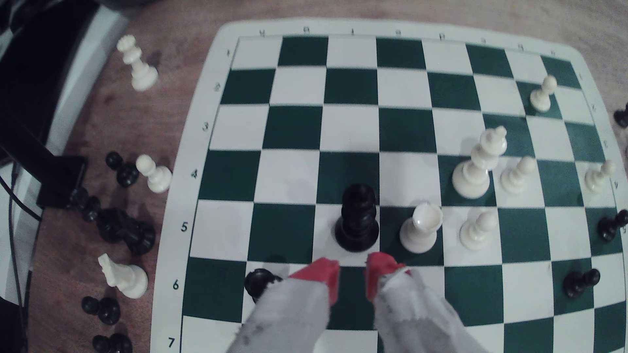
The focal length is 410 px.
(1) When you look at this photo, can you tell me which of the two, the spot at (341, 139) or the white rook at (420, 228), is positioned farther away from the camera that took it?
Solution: the spot at (341, 139)
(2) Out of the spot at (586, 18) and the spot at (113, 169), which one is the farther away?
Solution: the spot at (586, 18)
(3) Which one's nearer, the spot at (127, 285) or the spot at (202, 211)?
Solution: the spot at (127, 285)
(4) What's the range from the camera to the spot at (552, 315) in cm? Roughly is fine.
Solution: approx. 20 centimetres
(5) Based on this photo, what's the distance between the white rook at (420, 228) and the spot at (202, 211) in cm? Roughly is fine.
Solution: approx. 13 centimetres
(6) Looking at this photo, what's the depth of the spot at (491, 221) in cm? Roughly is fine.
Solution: approx. 20 centimetres
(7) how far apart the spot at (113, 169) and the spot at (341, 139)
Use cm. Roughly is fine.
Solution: approx. 15 centimetres
